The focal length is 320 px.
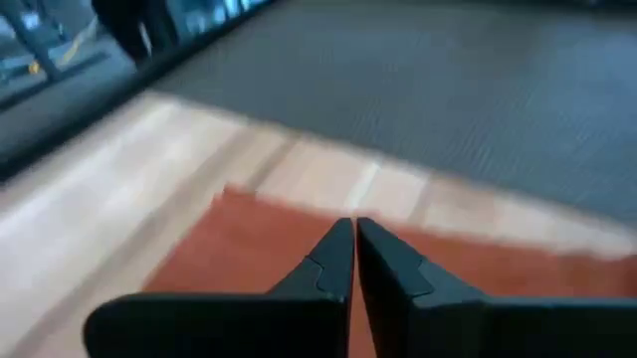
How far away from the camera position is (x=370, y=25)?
0.51 m

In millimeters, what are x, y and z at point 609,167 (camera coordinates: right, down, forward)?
(234, -12, 259)

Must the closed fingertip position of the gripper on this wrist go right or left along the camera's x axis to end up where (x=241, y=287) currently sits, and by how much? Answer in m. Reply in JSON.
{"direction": "left", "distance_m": 0.060}

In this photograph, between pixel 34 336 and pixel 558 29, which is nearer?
pixel 34 336

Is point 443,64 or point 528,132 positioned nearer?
point 528,132

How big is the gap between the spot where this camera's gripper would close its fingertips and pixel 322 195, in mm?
143

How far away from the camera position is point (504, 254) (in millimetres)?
202

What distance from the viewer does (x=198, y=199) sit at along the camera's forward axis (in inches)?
10.02

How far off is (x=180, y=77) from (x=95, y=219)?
0.23 metres

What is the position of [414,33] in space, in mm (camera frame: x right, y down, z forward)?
(138, -221, 477)

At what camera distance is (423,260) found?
75mm

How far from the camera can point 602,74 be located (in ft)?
1.21

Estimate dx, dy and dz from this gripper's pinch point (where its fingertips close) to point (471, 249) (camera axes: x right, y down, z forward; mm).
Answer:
(88, 25, 100)

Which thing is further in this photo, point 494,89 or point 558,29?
point 558,29

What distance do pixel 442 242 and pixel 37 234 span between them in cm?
29.3

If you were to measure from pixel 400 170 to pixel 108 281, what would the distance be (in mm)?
225

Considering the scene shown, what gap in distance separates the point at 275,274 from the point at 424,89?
0.27 m

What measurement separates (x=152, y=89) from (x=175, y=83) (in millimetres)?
28

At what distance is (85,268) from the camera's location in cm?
21.4

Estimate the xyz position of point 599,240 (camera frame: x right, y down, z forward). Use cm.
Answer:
(18.4, 3.9, 21.1)

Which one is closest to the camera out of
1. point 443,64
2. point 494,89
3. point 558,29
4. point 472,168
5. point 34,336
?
point 34,336

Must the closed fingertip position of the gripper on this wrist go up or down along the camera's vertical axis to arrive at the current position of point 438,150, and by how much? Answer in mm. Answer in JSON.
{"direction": "up", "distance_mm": 47}

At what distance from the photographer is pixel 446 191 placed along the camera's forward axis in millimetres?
248

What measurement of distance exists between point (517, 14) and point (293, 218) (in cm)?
51.5

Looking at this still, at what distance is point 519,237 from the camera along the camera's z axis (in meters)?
0.22

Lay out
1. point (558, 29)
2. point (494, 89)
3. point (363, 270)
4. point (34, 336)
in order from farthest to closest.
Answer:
point (558, 29) > point (494, 89) > point (34, 336) > point (363, 270)

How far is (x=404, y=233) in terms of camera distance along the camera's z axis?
0.732ft
